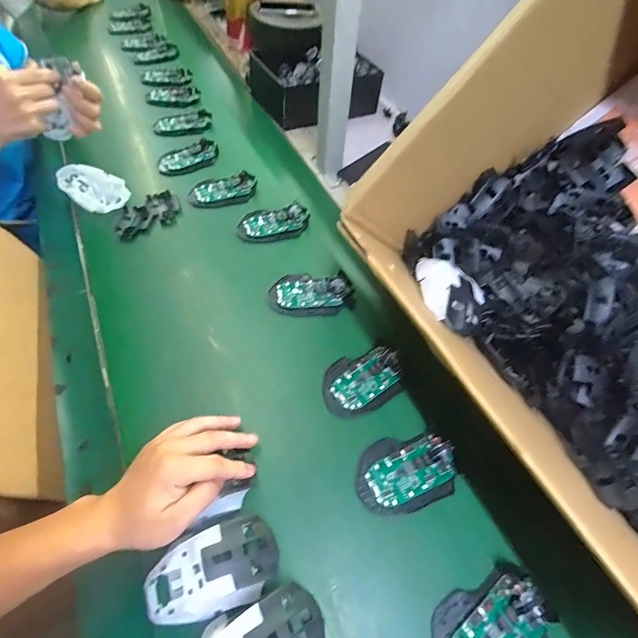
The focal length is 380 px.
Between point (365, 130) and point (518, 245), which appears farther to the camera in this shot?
point (365, 130)

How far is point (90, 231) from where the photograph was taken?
1.939 ft

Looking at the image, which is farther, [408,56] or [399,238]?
[408,56]

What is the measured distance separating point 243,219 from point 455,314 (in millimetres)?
388

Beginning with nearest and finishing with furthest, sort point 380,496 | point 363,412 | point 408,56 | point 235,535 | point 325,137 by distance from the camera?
1. point 235,535
2. point 380,496
3. point 363,412
4. point 325,137
5. point 408,56

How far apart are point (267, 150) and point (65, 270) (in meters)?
0.412

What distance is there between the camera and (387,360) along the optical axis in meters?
0.467

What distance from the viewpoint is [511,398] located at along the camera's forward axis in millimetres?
381

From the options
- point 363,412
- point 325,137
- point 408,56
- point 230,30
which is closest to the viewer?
point 363,412

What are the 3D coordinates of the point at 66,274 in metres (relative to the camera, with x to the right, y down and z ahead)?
(-0.362, -0.064, 0.548)

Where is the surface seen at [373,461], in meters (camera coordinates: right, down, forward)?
(0.057, 0.149, 0.404)

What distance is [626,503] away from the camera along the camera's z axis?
316 millimetres

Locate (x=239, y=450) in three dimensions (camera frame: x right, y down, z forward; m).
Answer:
(-0.080, 0.132, 0.387)

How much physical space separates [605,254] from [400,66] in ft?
1.934

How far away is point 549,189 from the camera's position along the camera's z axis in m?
0.457

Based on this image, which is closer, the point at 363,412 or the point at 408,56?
the point at 363,412

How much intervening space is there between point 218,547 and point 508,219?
1.538 ft

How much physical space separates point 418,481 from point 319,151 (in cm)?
55.8

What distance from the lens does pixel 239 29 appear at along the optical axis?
948mm

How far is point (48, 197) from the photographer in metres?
0.669

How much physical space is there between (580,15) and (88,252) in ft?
2.140

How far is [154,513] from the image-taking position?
31.6cm

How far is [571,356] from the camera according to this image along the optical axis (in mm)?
387
